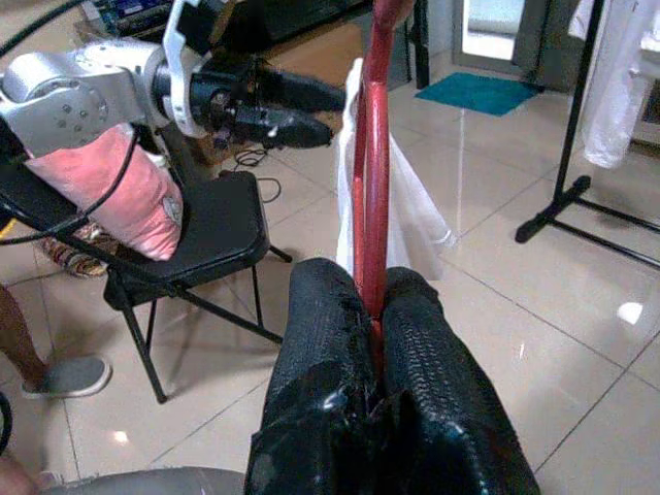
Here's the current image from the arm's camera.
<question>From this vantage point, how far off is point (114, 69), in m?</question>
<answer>roughly 0.283 metres</answer>
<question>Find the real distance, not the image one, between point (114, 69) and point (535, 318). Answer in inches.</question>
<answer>roughly 39.9 inches</answer>
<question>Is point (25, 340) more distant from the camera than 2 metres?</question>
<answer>no</answer>
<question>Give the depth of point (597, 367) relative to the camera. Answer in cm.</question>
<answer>roughly 88.6 centimetres</answer>
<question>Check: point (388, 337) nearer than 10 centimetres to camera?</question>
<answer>yes</answer>
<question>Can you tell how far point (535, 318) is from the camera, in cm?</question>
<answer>roughly 99.7 centimetres</answer>
